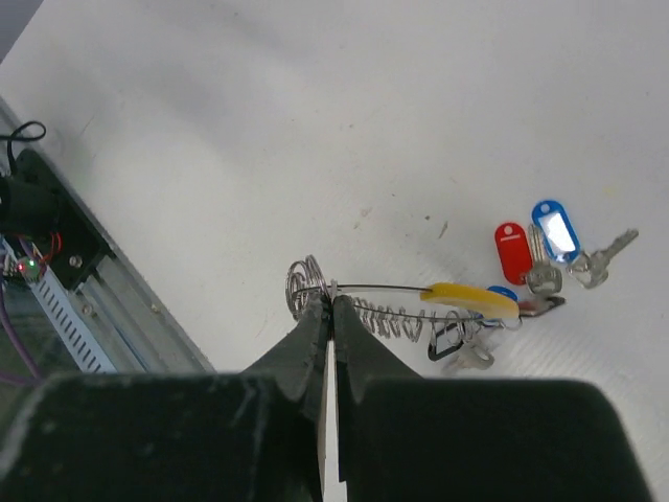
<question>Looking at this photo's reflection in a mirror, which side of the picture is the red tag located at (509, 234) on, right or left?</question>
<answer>left</answer>
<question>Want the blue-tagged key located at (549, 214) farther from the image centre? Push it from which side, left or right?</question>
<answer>left</answer>
